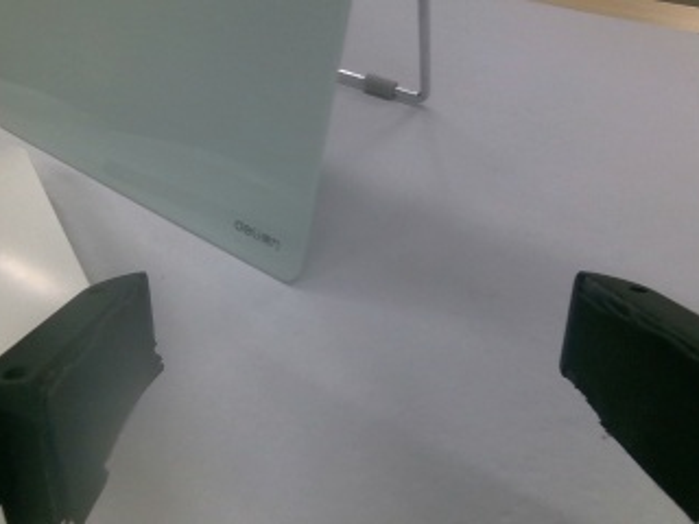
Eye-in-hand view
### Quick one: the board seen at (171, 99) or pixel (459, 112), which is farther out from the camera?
Pixel (459, 112)

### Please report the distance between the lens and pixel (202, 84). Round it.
6 inches

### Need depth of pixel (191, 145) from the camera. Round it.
7 inches

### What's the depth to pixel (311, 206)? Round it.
6 inches

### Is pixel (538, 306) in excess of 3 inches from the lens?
Yep

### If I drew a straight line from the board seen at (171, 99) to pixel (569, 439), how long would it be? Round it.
7 inches

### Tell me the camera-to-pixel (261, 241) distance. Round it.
7 inches

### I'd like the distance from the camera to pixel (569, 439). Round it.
6 inches

